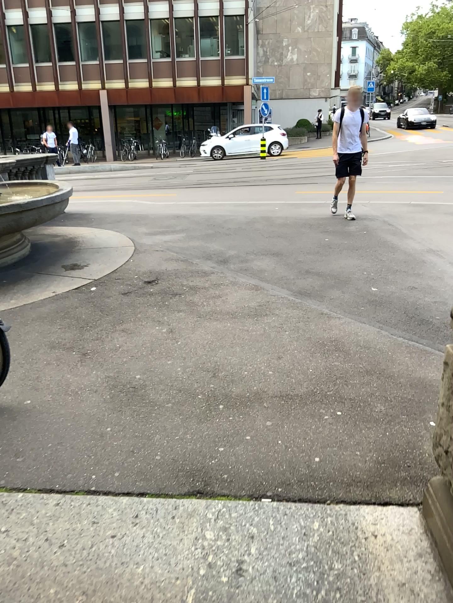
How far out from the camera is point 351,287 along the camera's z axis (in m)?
4.67

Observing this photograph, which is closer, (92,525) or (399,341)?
(92,525)

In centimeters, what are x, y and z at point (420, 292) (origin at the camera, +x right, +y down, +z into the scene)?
(172, -2, 444)

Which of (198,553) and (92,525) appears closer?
(198,553)

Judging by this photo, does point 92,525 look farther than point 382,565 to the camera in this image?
Yes

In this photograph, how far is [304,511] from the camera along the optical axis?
201 cm

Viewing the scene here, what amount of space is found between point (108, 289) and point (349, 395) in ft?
9.32

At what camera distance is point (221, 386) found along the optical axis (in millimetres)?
3031

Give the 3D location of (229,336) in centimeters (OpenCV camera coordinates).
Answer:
(2, 31, 375)

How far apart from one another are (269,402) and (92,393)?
3.44ft

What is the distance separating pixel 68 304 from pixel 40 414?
1.93 metres

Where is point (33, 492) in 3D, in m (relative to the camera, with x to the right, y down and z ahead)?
(-0.84, 0.86, 2.19)

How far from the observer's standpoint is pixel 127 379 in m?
3.15

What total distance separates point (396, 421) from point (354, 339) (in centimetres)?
109

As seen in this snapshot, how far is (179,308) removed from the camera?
436cm

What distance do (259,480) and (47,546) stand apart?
34.7 inches

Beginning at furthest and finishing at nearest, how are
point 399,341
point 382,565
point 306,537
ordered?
point 399,341 > point 306,537 > point 382,565

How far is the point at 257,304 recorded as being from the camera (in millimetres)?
4395

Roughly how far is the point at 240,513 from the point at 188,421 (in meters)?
0.74

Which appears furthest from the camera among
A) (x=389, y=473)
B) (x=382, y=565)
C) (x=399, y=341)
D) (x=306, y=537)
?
(x=399, y=341)

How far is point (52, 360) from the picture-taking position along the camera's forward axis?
135 inches

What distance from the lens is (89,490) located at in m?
2.17

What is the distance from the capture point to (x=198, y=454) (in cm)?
238
